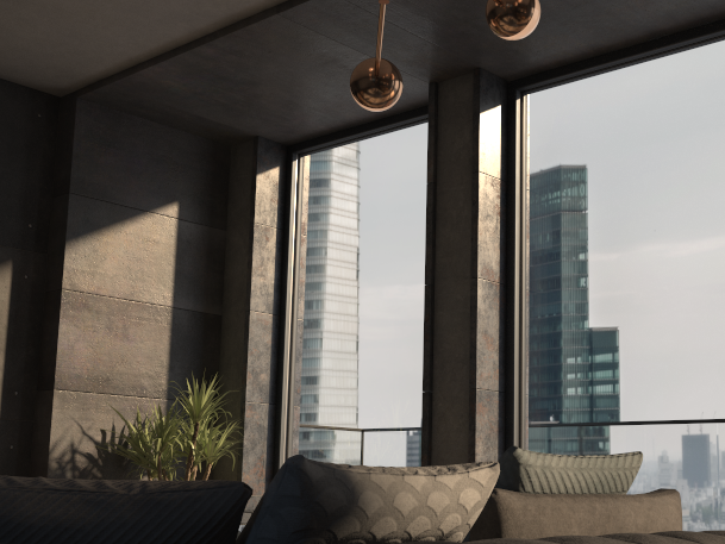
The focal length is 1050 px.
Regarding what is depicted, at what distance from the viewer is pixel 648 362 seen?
518 cm

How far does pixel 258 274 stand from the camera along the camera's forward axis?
7080 mm

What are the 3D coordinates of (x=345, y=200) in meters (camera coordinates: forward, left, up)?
(6.95, 0.11, 0.47)

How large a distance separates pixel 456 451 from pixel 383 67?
2549 millimetres

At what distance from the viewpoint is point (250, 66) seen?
6037 mm

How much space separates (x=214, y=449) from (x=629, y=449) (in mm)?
2611

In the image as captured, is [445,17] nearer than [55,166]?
Yes

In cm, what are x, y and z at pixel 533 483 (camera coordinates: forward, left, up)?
(223, -37, -46)

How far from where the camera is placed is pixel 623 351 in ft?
17.4

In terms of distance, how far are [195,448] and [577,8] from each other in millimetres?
3300

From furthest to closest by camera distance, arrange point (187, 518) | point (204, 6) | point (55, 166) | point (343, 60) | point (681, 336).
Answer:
point (55, 166)
point (343, 60)
point (204, 6)
point (681, 336)
point (187, 518)

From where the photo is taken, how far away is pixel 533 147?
19.4 ft

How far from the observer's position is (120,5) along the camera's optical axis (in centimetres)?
546

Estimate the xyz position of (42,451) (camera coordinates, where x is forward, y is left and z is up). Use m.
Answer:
(6.27, 1.88, -1.06)

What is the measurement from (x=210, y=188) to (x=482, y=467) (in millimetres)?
5620

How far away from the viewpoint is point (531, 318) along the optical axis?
5.73 metres

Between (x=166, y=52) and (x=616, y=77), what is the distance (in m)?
2.50

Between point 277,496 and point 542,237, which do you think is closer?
point 277,496

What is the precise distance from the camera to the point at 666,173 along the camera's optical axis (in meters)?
5.29

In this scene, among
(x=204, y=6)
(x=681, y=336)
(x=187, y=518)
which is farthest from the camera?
(x=204, y=6)

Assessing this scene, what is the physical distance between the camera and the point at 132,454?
21.5ft

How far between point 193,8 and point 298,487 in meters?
4.30

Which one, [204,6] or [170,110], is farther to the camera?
[170,110]
